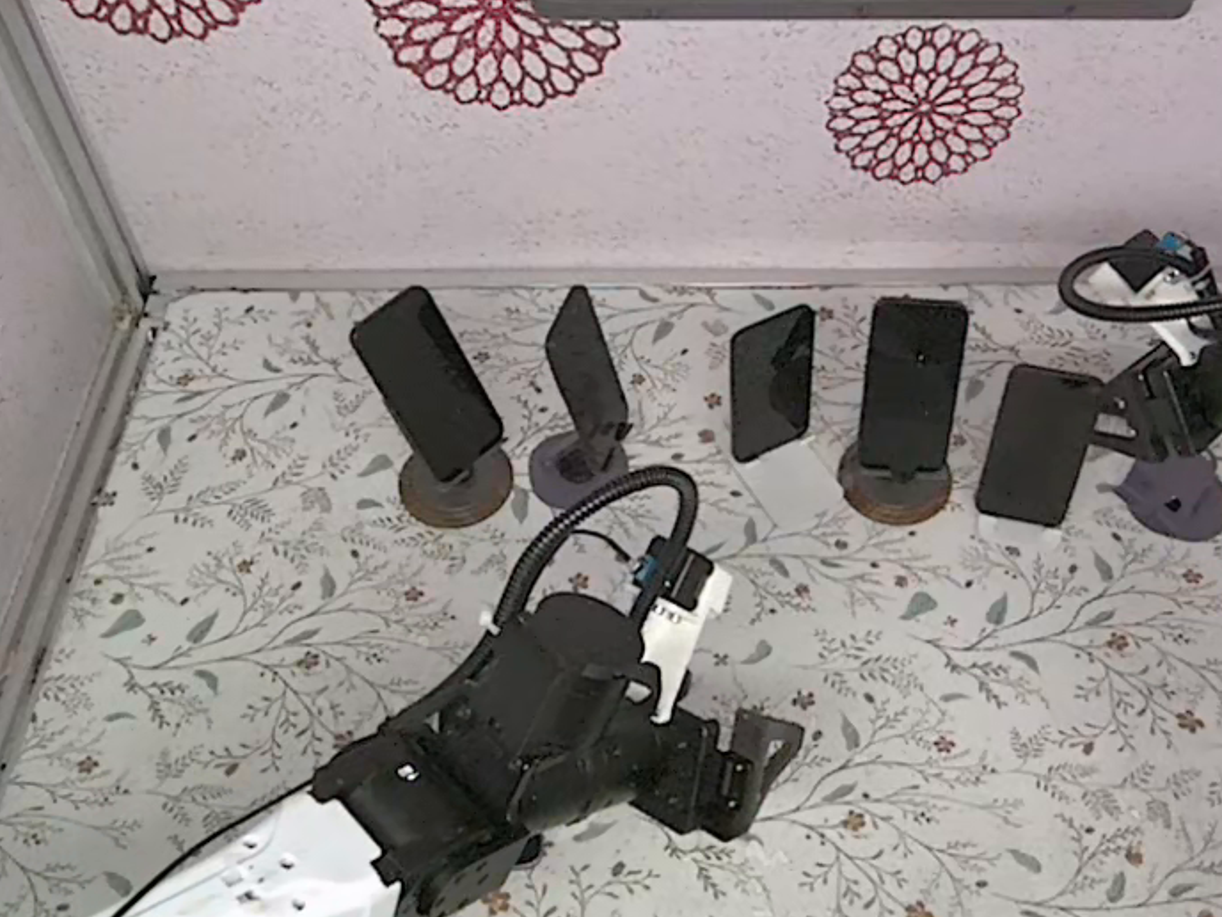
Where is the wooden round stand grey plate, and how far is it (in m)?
(894, 498), 1.081 m
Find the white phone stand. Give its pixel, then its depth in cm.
(798, 493), 108.5 cm
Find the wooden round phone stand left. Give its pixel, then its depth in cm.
(437, 502), 106.2 cm
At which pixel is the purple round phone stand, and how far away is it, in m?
(562, 466), 1.089 m
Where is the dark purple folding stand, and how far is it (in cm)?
(1187, 500), 103.1 cm
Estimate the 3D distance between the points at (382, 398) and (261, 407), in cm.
22.3
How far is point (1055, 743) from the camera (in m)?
0.948
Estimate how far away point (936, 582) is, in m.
1.035
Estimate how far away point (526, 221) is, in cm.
123.7
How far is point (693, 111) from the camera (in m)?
1.148
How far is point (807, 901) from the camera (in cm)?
87.7
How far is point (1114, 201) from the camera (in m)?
1.234
